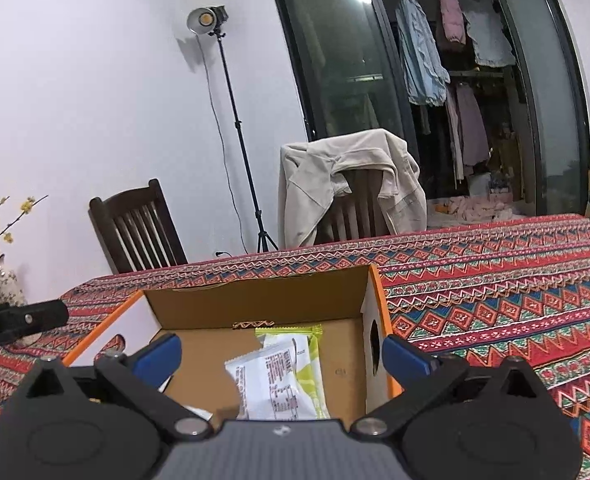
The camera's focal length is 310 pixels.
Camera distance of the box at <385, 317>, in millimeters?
Depth: 244 mm.
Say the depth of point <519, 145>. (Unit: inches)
I'd say 114.6 in.
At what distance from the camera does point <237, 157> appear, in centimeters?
181.2 cm or so.
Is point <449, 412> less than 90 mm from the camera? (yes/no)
yes
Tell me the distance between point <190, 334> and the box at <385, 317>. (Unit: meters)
The distance is about 0.286 m.
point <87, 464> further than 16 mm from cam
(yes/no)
yes
